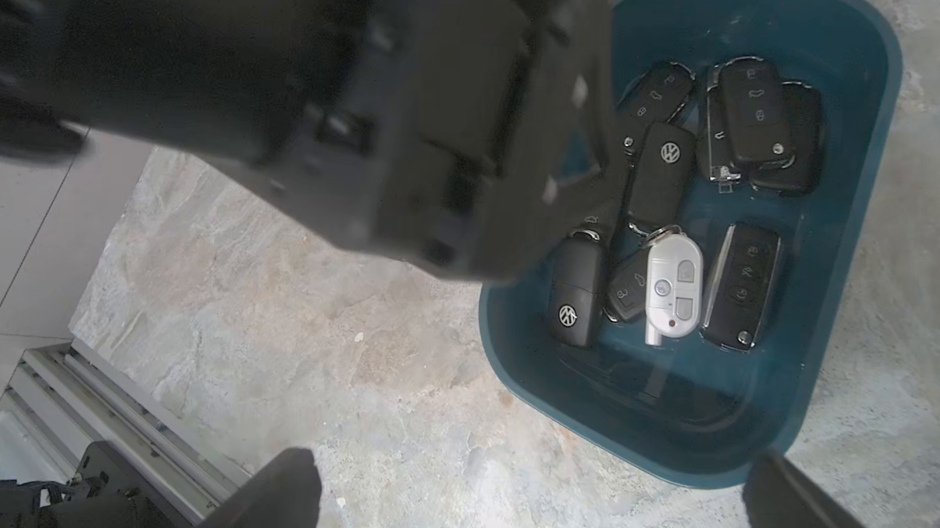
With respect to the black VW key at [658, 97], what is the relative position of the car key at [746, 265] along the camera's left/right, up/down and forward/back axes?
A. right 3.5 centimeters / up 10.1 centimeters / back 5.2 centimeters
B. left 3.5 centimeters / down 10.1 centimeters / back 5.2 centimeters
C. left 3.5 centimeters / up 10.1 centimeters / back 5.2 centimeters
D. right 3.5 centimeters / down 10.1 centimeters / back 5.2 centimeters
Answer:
D
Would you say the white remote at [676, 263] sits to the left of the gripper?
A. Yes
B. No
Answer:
B
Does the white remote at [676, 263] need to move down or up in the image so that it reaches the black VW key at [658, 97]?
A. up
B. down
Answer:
A
